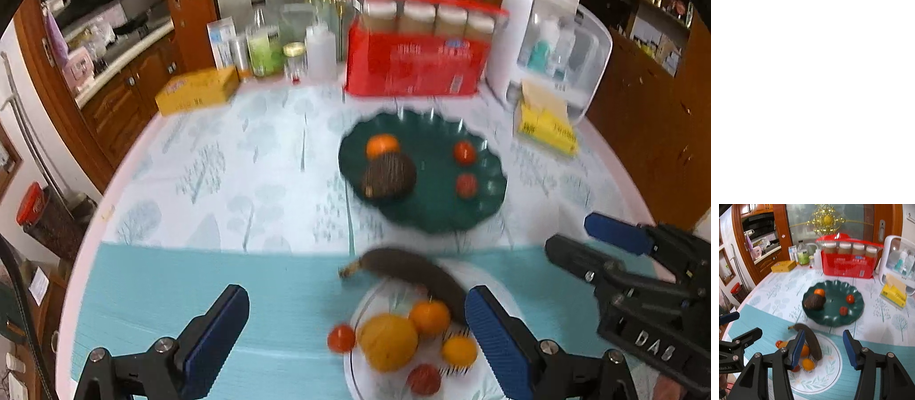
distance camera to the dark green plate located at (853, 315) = 30.0 centimeters
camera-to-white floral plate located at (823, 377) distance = 19.3 centimeters
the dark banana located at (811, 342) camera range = 24.4 centimeters
